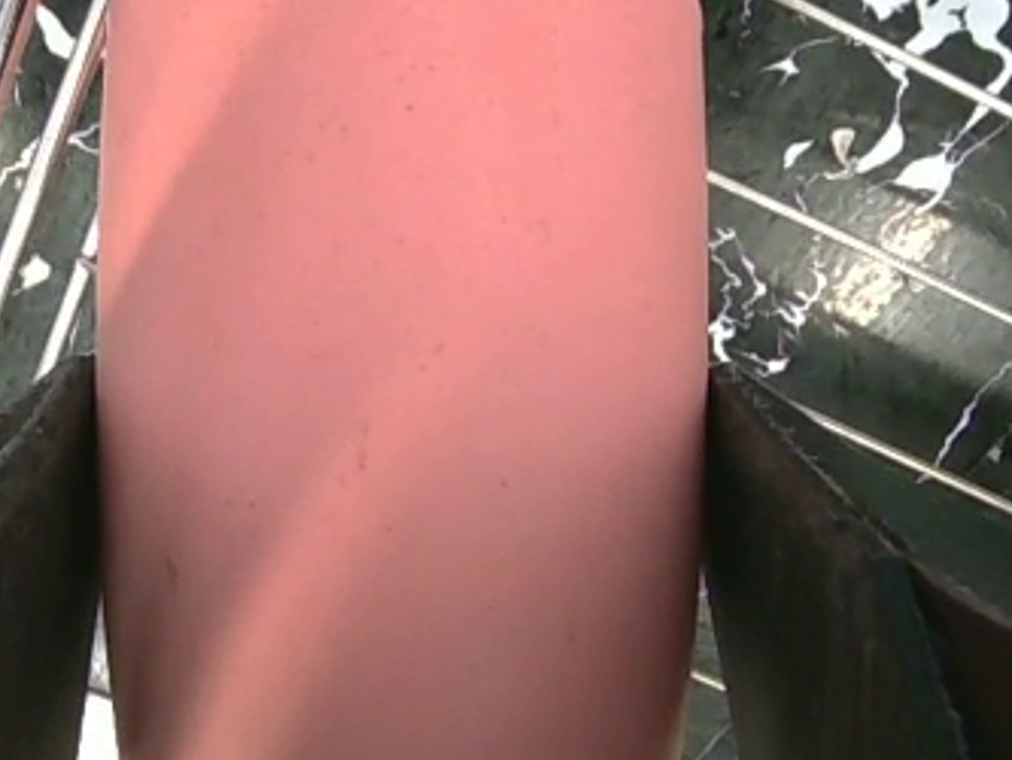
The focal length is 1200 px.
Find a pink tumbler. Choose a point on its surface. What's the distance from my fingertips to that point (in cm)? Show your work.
Where the fingertips would meet: pixel (414, 384), depth ≈ 14.9 cm
Pink tumbler: pixel (405, 168), depth ≈ 10.7 cm
Forward = object depth - fingertip depth = 10.7 - 14.9 = -4.2 cm
Right of the fingertips ≈ 0.0 cm
Down from the fingertips ≈ -2.5 cm
Total distance = √(forward² + right² + down²) = √((-4.2)² + 0.0² + (-2.5)²) = 4.9 cm
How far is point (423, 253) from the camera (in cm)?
10.7
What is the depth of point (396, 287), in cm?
10.6
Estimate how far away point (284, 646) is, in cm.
10.6
